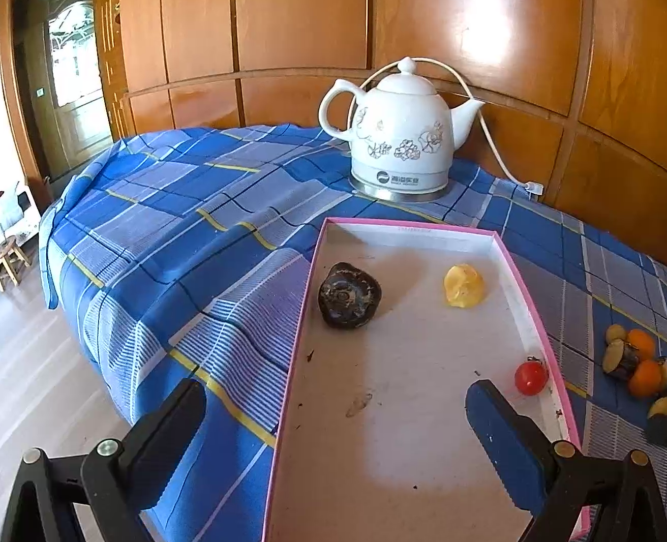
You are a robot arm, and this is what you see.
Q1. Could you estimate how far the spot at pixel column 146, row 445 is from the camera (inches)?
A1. The spot at pixel column 146, row 445 sits about 2.4in away.

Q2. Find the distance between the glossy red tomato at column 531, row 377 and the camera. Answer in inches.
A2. That's 7.1in.

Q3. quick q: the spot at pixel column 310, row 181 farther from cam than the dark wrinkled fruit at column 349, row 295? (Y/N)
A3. Y

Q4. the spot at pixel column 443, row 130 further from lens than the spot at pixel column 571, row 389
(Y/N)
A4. Y

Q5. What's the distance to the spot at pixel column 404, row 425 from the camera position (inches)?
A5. It's 7.2in away.

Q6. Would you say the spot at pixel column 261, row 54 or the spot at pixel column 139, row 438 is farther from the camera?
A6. The spot at pixel column 261, row 54, I'd say.

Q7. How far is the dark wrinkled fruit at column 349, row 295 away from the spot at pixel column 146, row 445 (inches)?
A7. Roughly 7.4in.

